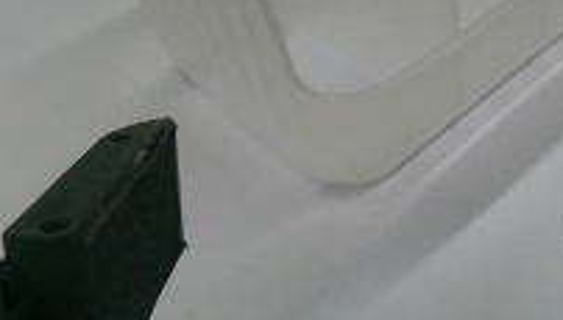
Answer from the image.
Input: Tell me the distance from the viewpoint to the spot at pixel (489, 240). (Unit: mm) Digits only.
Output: 194
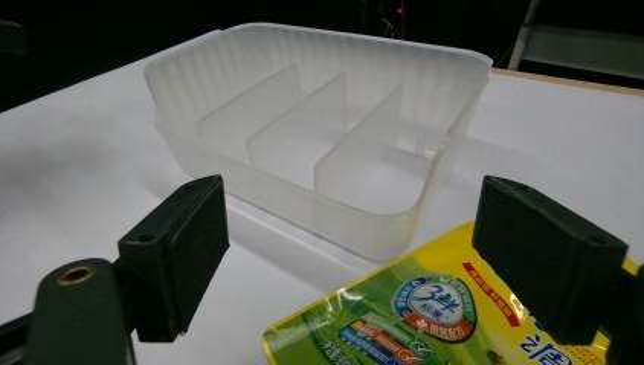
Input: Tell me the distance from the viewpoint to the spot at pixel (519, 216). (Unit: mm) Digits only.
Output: 81
